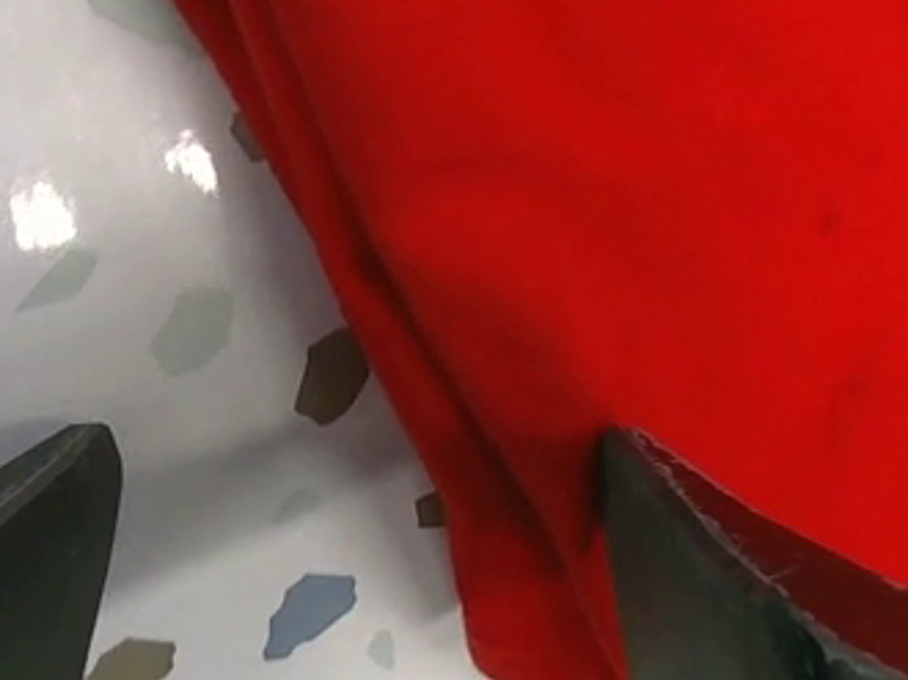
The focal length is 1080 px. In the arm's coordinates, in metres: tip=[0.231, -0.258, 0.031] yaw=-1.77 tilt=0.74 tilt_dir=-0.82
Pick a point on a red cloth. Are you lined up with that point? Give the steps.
Red cloth: pixel (730, 6)
Where the gripper would land if it went straight down: (292, 394)
Gap right in the picture ≈ 0.053 m
Gap up in the picture ≈ 0.060 m
Picture right, in the arm's axes = (cos(yaw), sin(yaw)) = (cos(-1.77), sin(-1.77)) = (-0.198, -0.980)
Picture up, in the arm's axes = (-sin(yaw), cos(yaw)) = (0.980, -0.198)
Move = gap right × picture right + gap up × picture up = 0.053 × (-0.198, -0.980) + 0.060 × (0.980, -0.198) = (0.048, -0.064) m
New position = tip + move = (0.231, -0.258) + (0.048, -0.064) = (0.279, -0.322) m
Distance to move = √(0.048² + (-0.064)²) = 0.080 m
Lined up (within 0.02 m)? 0.080 ≥ 0.02, so no
